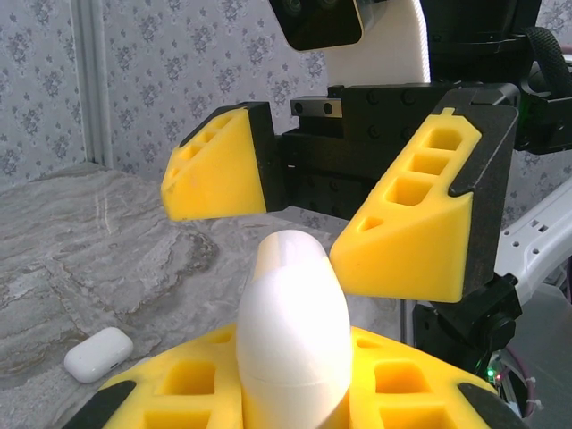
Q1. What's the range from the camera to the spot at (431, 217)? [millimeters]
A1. around 88 millimeters

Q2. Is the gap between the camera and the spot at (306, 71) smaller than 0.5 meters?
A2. no

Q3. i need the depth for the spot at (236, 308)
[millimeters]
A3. around 466 millimeters

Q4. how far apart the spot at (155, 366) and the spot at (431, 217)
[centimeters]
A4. around 7.1 centimeters

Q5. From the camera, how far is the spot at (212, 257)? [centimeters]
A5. around 55.4 centimeters

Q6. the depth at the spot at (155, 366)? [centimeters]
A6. around 6.6 centimeters

